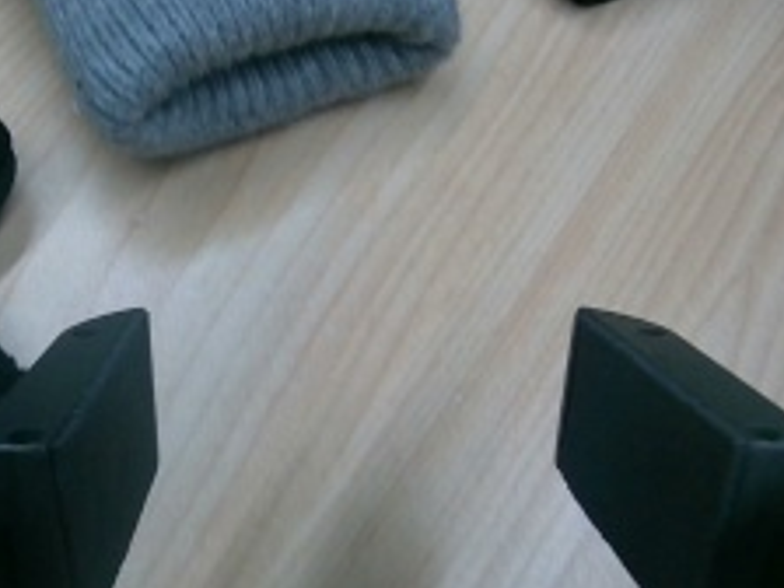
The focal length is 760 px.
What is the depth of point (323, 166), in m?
0.17
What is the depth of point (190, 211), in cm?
16.0
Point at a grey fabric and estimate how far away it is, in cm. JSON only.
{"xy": [211, 47], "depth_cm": 13.9}
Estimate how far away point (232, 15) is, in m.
0.14
